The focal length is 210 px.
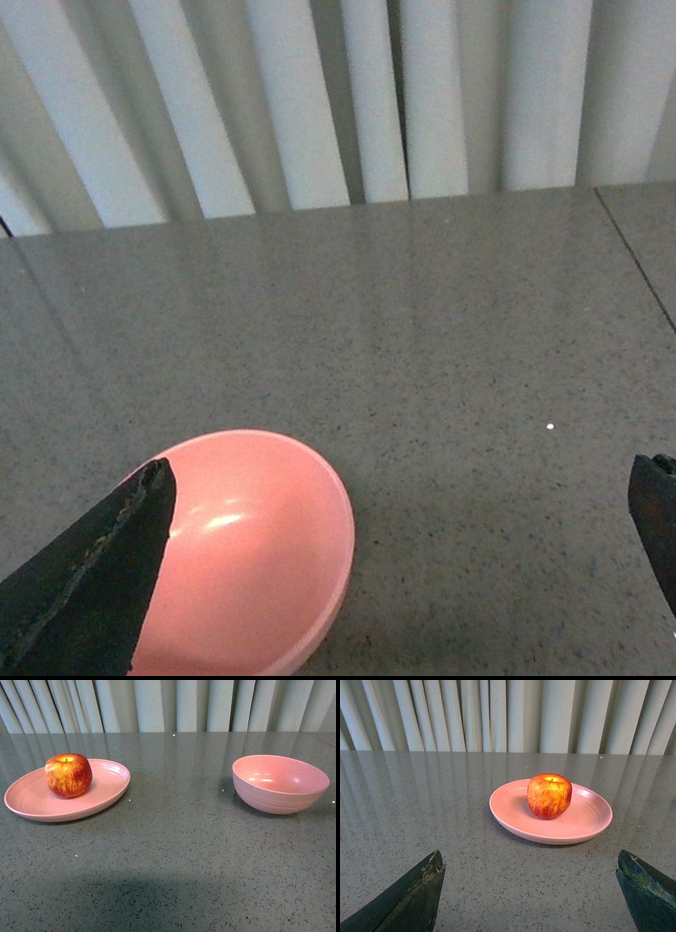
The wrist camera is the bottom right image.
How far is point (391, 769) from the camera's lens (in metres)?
0.550

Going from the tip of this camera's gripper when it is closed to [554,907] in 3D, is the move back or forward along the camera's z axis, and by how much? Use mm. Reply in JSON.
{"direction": "forward", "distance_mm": 104}

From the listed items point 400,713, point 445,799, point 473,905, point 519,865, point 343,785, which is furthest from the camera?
point 400,713

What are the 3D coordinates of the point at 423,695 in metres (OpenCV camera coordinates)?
(-0.253, -0.338, 0.621)

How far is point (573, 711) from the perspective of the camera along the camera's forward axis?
66.3 centimetres

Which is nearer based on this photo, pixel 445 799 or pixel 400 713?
pixel 445 799

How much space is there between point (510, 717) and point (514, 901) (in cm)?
59.2

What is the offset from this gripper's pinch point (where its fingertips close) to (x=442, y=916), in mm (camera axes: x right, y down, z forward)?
(-71, 79, 94)

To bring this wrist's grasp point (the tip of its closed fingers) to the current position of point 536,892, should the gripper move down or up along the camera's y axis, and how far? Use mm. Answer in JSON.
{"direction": "down", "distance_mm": 67}

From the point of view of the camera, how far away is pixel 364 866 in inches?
9.78

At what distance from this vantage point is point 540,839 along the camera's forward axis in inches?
10.55

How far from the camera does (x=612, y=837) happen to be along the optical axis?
0.307 metres

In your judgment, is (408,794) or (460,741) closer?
(408,794)

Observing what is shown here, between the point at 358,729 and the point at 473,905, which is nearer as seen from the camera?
the point at 473,905

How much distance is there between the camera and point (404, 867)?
24.8 centimetres

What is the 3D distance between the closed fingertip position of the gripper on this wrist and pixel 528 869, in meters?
0.156

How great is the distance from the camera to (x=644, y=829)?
1.081 ft

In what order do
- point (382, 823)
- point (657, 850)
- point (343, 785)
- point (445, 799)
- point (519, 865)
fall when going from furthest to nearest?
1. point (343, 785)
2. point (445, 799)
3. point (382, 823)
4. point (657, 850)
5. point (519, 865)

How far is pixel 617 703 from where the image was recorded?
2.127ft

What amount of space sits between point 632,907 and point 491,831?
24.0cm

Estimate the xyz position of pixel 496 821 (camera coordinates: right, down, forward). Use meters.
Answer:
(-0.019, 0.020, 0.338)

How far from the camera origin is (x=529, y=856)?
0.268 m

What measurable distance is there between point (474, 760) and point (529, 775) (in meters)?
0.188

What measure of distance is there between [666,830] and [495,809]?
273 mm

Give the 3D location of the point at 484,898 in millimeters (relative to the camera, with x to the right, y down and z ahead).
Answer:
(-24, 92, 212)

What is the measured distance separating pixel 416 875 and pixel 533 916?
153 mm

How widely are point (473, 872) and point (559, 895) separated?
9.9 centimetres
